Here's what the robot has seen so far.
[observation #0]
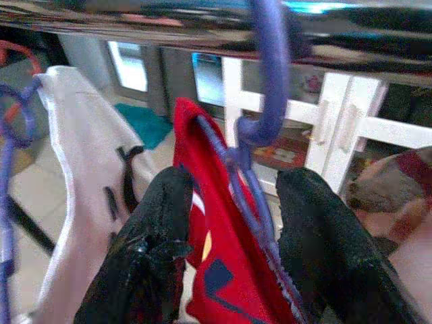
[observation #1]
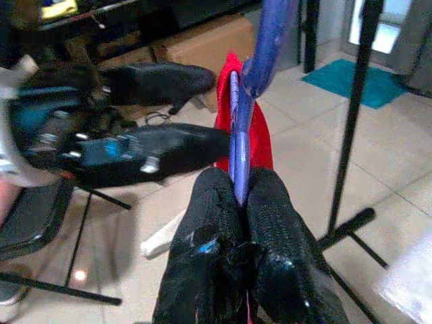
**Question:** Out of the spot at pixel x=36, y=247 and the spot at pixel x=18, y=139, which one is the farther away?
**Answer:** spot at pixel x=36, y=247

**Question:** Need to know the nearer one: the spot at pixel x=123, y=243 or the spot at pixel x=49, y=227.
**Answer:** spot at pixel x=49, y=227

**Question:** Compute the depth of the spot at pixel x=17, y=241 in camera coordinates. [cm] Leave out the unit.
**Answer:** 69.2

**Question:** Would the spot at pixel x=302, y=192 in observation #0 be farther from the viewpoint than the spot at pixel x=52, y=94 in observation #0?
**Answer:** No

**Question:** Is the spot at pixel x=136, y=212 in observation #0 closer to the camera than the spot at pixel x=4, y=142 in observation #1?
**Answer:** Yes

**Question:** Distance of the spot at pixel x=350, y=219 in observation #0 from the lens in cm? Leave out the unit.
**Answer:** 6.7

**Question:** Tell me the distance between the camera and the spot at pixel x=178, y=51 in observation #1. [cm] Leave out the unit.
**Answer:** 129.0

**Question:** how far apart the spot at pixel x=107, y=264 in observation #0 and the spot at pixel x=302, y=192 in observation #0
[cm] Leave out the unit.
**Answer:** 5.7

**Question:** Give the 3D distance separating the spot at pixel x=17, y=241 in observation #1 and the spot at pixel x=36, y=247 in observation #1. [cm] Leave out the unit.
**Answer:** 4.9

